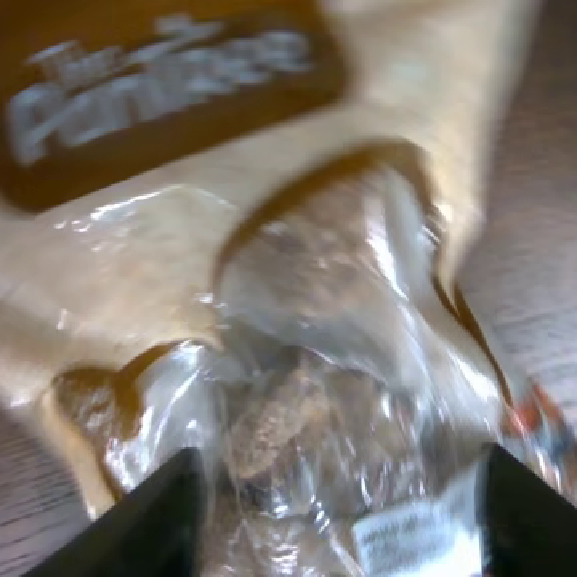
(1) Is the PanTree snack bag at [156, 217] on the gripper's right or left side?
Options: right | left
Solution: left
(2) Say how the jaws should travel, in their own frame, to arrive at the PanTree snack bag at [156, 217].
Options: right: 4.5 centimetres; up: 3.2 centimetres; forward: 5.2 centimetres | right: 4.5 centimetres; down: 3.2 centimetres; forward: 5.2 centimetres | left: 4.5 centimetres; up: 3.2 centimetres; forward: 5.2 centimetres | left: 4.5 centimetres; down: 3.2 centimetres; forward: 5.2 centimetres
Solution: left: 4.5 centimetres; up: 3.2 centimetres; forward: 5.2 centimetres
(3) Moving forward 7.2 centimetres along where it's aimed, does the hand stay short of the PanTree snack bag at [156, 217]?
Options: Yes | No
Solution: No
